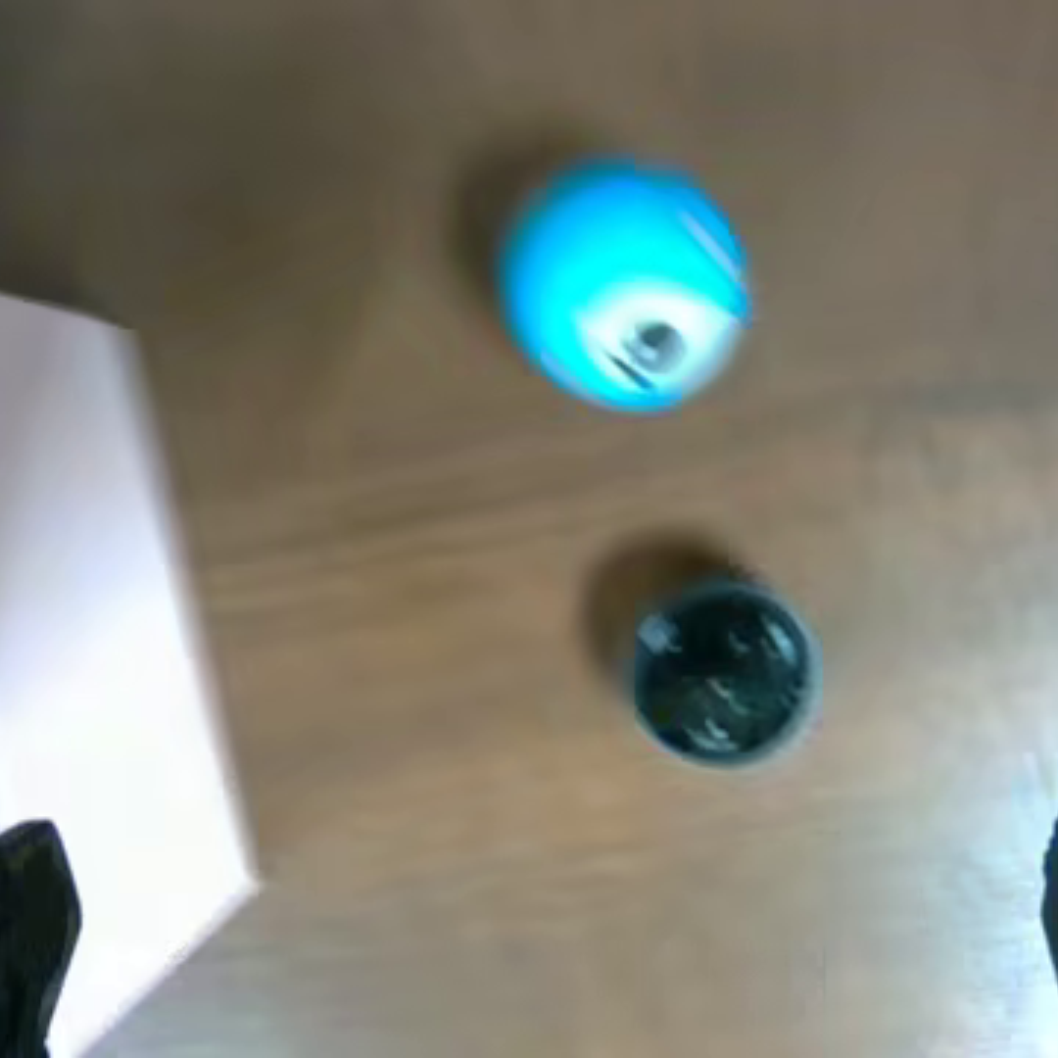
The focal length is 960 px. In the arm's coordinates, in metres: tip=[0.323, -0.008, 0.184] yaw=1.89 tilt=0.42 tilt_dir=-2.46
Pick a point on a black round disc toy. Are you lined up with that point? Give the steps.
Black round disc toy: pixel (727, 659)
Spot straight below the gripper: (633, 632)
Error right in the picture ≈ 0.025 m
Error up in the picture ≈ -0.006 m
Picture right, in the arm's axes = (cos(yaw), sin(yaw)) = (cos(1.89), sin(1.89)) = (-0.314, 0.949)
Picture up, in the arm's axes = (-sin(yaw), cos(yaw)) = (-0.949, -0.314)
Move = error right × picture right + error up × picture up = 0.025 × (-0.314, 0.949) + (-0.006) × (-0.949, -0.314) = (-0.002, 0.026) m
Goal = tip + move = (0.323, -0.008) + (-0.002, 0.026) = (0.321, 0.018) m
Length of the move = √((-0.002)² + 0.026²) = 0.026 m
Lined up (within 0.02 m)? 0.026 ≥ 0.02, so no
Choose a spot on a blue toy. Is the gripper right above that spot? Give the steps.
Blue toy: pixel (621, 254)
Spot straight below the gripper: (633, 632)
Error right in the picture ≈ -0.002 m
Error up in the picture ≈ 0.093 m
Picture right, in the arm's axes = (cos(yaw), sin(yaw)) = (cos(1.89), sin(1.89)) = (-0.314, 0.949)
Picture up, in the arm's axes = (-sin(yaw), cos(yaw)) = (-0.949, -0.314)
Move = error right × picture right + error up × picture up = -0.002 × (-0.314, 0.949) + 0.093 × (-0.949, -0.314) = (-0.088, -0.031) m
Goal = tip + move = (0.323, -0.008) + (-0.088, -0.031) = (0.235, -0.039) m
Length of the move = √((-0.088)² + (-0.031)²) = 0.093 m
Lined up (within 0.02 m)? 0.093 ≥ 0.02, so no
